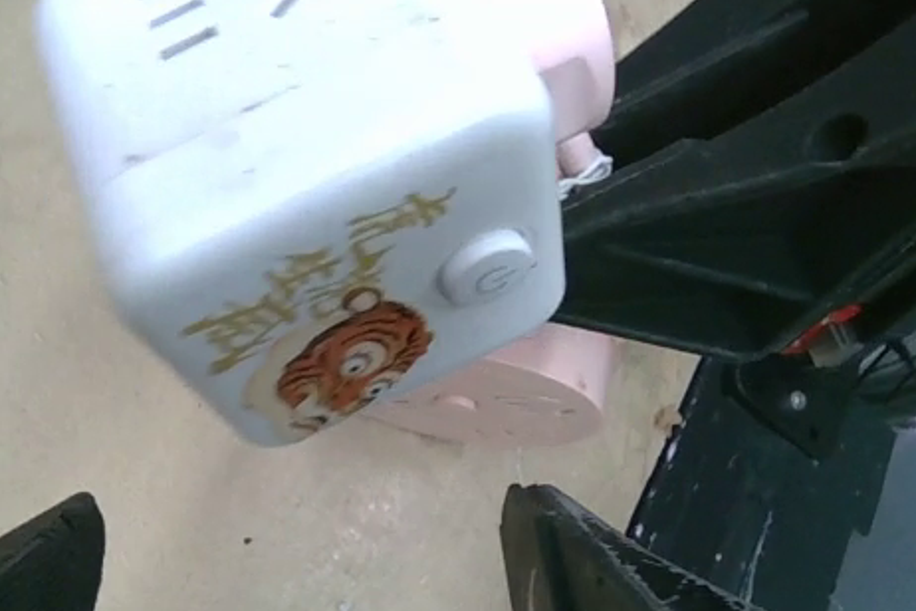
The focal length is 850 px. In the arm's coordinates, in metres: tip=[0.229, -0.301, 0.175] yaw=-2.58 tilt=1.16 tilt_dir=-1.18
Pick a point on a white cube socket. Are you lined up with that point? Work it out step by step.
White cube socket: at (298, 94)
Going straight down, the gripper lands at: (159, 554)
Offset right in the picture ≈ -0.023 m (measured parallel to the ground, though from here the point appears right of the landing spot)
Offset up in the picture ≈ 0.038 m
Picture right, in the arm's axes = (cos(yaw), sin(yaw)) = (cos(-2.58), sin(-2.58)) = (-0.846, -0.533)
Picture up, in the arm's axes = (-sin(yaw), cos(yaw)) = (0.533, -0.846)
Move = offset right · picture right + offset up · picture up = -0.023 · (-0.846, -0.533) + 0.038 · (0.533, -0.846) = (0.040, -0.020) m
New position = tip + move = (0.229, -0.301) + (0.040, -0.020) = (0.269, -0.321) m
Length of the move = √(0.040² + (-0.020)²) = 0.045 m
Lined up (within 0.02 m)? 0.045 ≥ 0.02, so no
